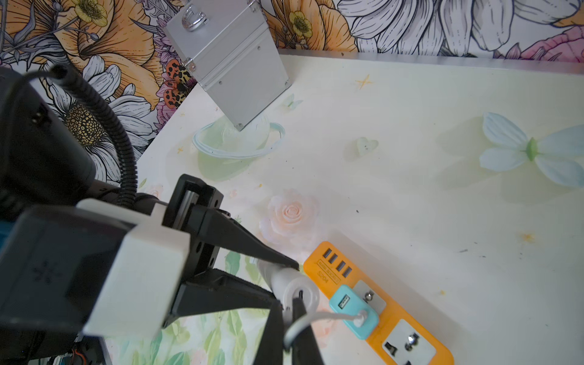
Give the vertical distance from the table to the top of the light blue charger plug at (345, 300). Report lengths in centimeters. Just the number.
7

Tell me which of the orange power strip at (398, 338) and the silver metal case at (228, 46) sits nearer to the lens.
orange power strip

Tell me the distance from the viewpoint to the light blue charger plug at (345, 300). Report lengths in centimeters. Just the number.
20

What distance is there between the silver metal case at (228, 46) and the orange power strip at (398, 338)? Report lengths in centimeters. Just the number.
45

